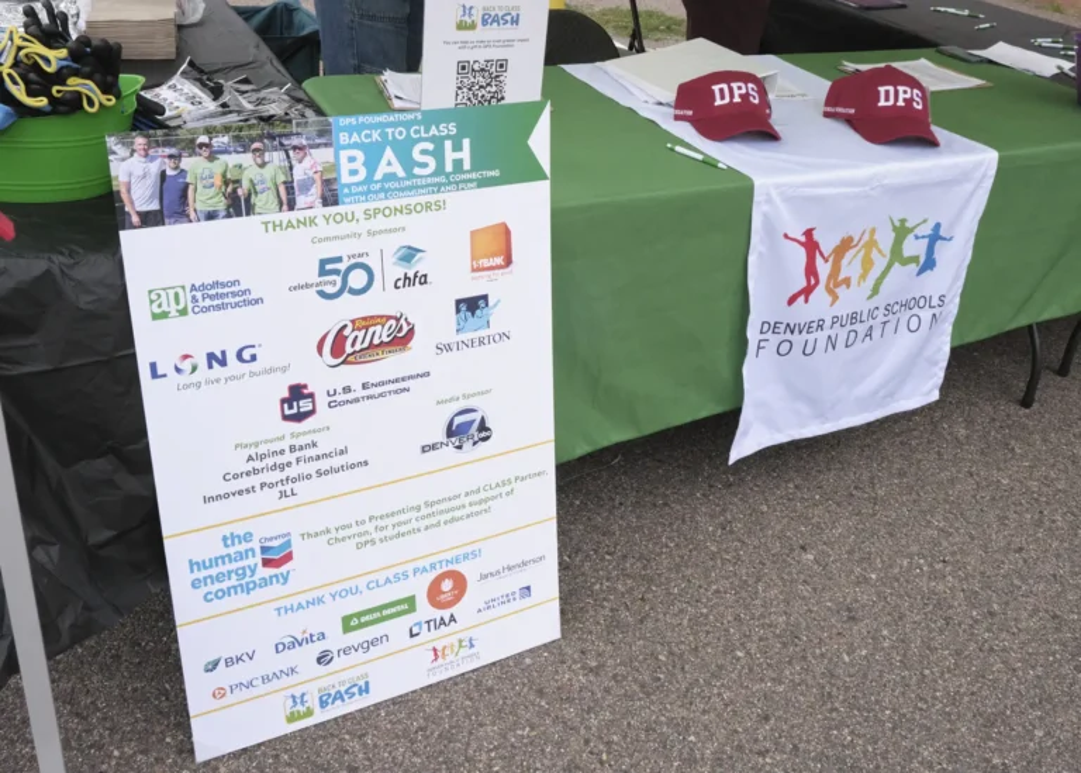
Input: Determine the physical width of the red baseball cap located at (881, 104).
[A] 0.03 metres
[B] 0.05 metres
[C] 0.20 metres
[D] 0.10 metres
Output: [C]
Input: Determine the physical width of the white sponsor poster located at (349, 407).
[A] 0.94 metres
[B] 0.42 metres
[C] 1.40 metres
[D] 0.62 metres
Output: [D]
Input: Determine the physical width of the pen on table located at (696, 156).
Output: 0.01 metres
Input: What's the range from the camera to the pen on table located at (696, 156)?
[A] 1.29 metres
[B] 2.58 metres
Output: [B]
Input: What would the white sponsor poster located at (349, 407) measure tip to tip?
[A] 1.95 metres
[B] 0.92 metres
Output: [B]
